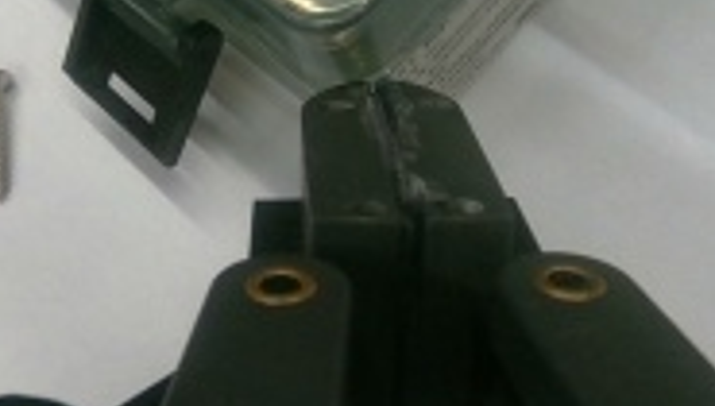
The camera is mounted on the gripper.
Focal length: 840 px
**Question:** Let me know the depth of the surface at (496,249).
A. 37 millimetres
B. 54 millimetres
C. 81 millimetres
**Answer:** C

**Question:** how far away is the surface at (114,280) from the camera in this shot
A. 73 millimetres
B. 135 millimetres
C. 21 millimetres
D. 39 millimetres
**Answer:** B

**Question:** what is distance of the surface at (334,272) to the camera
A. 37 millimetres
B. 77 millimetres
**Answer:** B

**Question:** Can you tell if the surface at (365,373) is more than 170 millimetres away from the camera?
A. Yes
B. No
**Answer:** B

